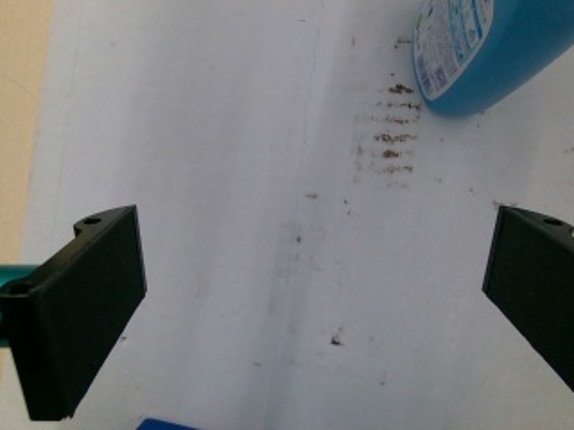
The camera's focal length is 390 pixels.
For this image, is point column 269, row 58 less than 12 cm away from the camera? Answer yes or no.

no

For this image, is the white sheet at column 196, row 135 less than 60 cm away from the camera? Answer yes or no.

yes

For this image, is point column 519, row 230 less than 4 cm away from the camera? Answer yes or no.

no

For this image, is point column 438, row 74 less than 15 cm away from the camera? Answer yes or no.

no

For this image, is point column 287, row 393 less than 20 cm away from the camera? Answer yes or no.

no

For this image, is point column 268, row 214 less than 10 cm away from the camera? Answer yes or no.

no

